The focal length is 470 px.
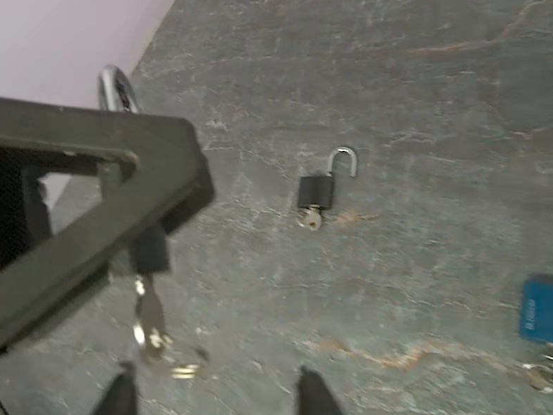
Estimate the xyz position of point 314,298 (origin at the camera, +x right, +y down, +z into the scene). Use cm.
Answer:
(2.9, 6.9, 42.7)

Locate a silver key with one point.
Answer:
(150,317)

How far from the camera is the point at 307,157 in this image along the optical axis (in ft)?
1.572

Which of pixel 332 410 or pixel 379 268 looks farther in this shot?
pixel 379 268

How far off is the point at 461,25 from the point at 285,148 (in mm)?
199

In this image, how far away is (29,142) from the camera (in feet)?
0.344

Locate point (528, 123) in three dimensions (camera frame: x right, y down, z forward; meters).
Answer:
(0.196, -0.065, 0.397)

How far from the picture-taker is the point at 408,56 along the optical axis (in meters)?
0.467

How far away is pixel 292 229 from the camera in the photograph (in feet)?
1.509

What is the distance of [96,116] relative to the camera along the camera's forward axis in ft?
0.362

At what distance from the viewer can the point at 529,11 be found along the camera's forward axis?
42.7 cm

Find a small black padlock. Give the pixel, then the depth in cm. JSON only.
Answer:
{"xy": [315, 188], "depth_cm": 45.3}

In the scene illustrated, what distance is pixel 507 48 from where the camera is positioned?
425 mm

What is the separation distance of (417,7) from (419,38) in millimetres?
38

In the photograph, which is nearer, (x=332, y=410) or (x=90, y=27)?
(x=332, y=410)

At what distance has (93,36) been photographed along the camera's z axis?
659 millimetres

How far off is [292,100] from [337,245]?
16.4cm

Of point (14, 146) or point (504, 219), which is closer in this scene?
point (14, 146)

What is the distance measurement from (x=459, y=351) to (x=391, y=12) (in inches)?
12.32
